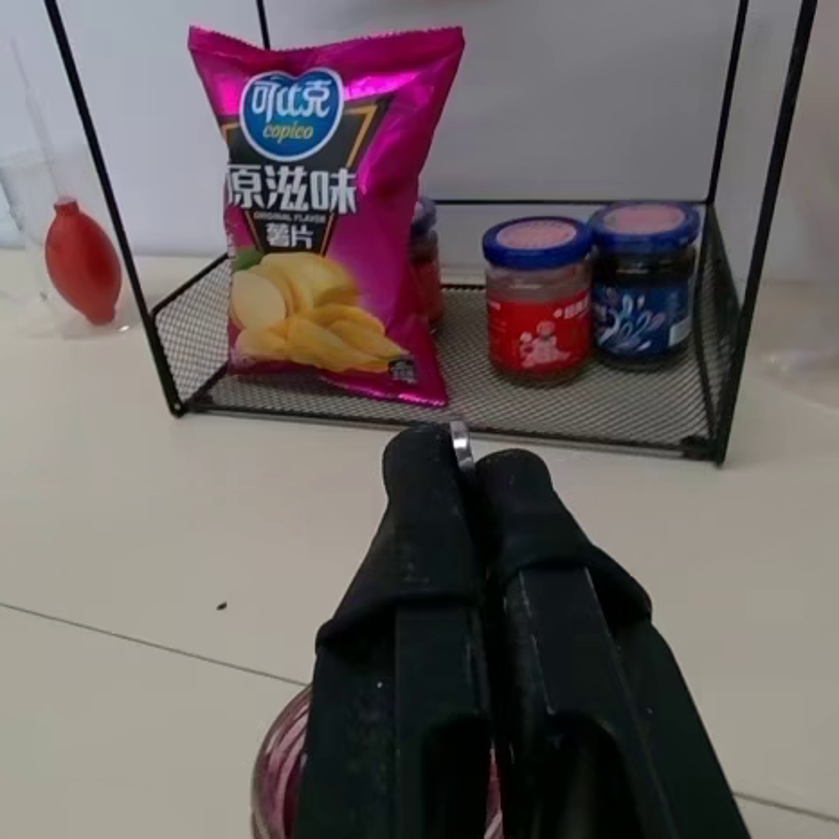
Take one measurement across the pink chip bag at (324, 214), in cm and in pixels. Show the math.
Actual span ≈ 16.9 cm
Edge pixels: (324, 378), (326, 45)
Span in pixels = √((326 - 324)² + (378 - 45)²) = 333 px
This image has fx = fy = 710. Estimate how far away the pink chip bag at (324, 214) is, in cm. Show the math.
Depth = focal length × actual span / span in pixels = 710 × 16.9 / 333 = 36.0 cm
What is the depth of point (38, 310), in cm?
57.6
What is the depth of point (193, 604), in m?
0.292
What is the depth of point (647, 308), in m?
0.382
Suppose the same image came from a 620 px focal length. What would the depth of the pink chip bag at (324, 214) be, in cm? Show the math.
Depth = focal length × actual span / span in pixels = 620 × 16.9 / 333 = 31.5 cm
